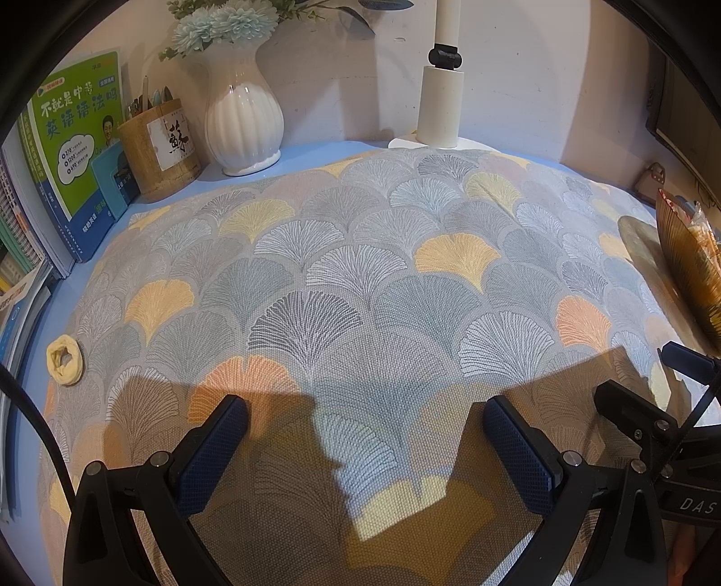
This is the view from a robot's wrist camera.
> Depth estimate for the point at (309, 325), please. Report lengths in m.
0.132 m
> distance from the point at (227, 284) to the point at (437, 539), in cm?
16.3 cm
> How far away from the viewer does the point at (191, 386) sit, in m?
0.112 m
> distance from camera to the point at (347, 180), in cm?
20.6 cm
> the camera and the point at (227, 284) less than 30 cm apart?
yep
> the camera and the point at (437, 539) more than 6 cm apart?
yep
